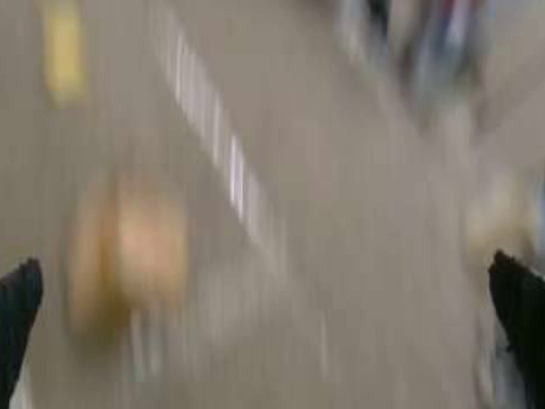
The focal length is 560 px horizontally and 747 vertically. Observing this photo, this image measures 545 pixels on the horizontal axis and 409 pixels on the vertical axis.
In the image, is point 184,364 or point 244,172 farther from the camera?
point 244,172

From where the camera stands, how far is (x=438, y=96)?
2.837m

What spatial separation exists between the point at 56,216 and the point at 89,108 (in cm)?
18.2

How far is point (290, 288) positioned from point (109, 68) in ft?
1.375

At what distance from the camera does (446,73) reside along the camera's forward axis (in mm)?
2819

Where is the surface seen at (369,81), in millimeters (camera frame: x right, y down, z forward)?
(381, -366, 2321)

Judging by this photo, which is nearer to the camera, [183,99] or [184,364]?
[184,364]

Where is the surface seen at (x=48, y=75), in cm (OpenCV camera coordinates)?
(-30.0, -12.9, 72.9)

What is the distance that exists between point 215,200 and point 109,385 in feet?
1.297

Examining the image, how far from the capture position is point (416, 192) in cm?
211.4

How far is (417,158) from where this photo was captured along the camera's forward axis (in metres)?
2.430

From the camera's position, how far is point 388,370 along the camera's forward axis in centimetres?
119.6

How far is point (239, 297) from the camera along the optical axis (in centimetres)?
85.6

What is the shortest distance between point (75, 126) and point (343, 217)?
802 mm

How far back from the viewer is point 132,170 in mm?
788

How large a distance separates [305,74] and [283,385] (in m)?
0.974

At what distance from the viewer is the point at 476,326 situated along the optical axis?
1.962 meters

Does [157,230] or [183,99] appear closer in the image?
[157,230]

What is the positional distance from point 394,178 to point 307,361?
1.119 metres

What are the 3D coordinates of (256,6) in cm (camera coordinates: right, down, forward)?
(-5.2, -40.7, 158.0)

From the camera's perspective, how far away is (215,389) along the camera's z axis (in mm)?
713
